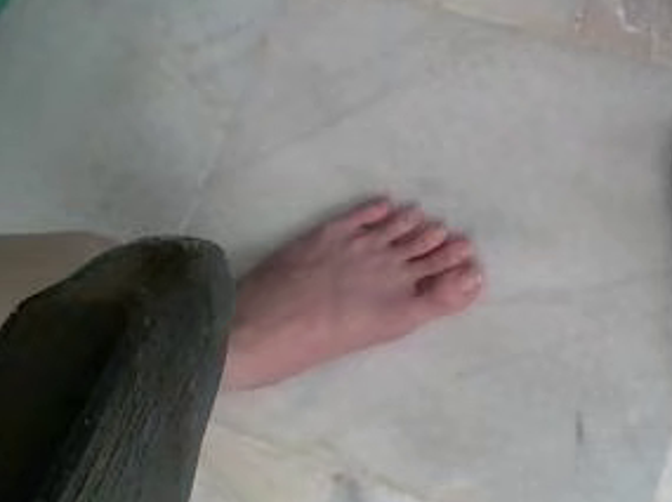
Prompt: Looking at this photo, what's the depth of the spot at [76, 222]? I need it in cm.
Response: Measured from the camera, the spot at [76, 222] is 74.9 cm away.

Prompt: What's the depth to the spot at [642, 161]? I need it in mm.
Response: Along the camera's viewing axis, the spot at [642, 161] is 591 mm out.

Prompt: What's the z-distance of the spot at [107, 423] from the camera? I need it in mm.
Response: From where the picture was taken, the spot at [107, 423] is about 71 mm away.

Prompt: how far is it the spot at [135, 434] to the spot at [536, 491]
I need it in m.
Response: In the real scene, the spot at [135, 434] and the spot at [536, 491] are separated by 0.588 m, point to point.

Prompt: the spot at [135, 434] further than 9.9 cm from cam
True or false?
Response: false

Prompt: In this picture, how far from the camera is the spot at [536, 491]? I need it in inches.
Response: The camera is separated from the spot at [536, 491] by 24.7 in.

